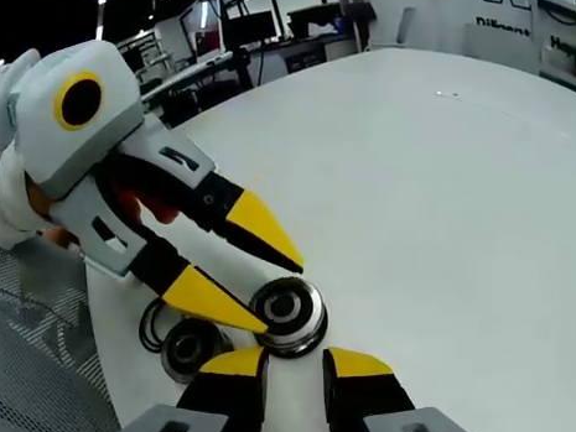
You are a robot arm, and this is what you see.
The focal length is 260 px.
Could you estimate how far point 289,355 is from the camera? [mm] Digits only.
125
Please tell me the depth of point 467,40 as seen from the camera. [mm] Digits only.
1164
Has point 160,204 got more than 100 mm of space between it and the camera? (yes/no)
Yes.
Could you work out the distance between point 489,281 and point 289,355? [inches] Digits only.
5.1
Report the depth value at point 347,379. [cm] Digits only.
7.3
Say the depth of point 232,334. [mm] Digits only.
146
